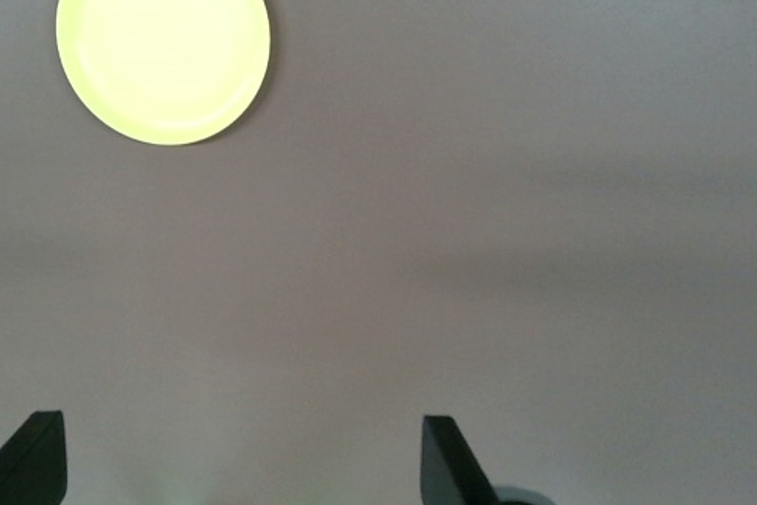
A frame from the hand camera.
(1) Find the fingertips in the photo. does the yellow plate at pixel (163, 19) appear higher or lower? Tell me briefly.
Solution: In the photo, the yellow plate at pixel (163, 19) appears higher than the fingertips.
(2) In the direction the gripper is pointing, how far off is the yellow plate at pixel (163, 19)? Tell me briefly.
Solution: Something like 0.388 meters.
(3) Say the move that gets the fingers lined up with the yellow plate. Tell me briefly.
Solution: Roughly 0.096 meters left and 0.183 meters up.
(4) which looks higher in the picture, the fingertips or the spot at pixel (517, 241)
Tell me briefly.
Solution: In the picture, the spot at pixel (517, 241) appears higher than the fingertips.
